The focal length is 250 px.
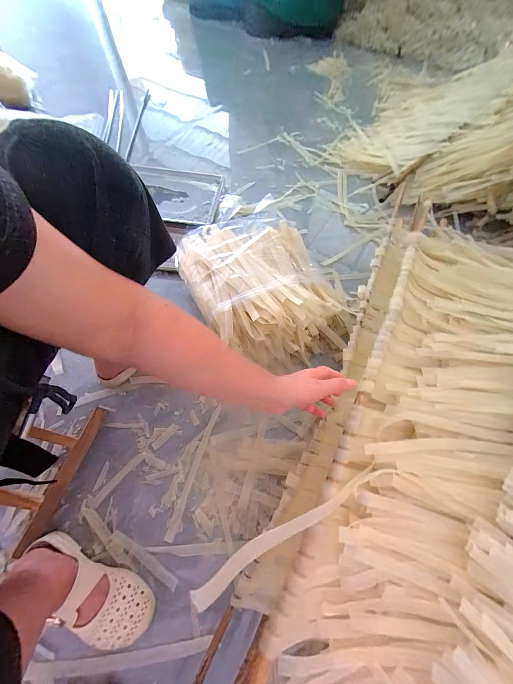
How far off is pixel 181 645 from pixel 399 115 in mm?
1871

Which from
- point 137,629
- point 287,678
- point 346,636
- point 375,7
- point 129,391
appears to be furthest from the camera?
point 375,7

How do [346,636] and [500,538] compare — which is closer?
[346,636]

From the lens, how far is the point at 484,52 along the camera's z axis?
1.539m

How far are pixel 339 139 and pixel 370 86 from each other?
0.869m

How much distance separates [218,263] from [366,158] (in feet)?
3.004

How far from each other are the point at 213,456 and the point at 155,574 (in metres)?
0.215

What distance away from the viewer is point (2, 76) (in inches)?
41.57

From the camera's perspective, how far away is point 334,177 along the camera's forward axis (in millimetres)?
1033

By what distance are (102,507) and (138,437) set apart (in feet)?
0.457

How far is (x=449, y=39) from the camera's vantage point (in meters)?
1.484

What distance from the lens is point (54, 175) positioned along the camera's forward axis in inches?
11.44

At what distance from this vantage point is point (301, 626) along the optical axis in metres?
0.291

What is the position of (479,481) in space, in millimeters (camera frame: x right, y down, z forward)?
(368, 230, 414)

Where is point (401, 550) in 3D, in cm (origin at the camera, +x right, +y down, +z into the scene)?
(20.5, 29.5, 35.3)

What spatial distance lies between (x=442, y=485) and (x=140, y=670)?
1.873 feet

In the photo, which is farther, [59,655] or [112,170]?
[59,655]

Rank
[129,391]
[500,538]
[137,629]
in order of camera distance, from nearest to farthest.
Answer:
[500,538] → [137,629] → [129,391]

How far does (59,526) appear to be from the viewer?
47.5 centimetres

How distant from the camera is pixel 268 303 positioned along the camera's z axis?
560 millimetres

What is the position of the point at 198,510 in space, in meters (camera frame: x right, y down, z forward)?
(-0.114, 0.335, 0.496)

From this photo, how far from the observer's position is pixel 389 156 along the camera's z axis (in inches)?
40.61

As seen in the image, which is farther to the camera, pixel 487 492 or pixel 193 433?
pixel 193 433
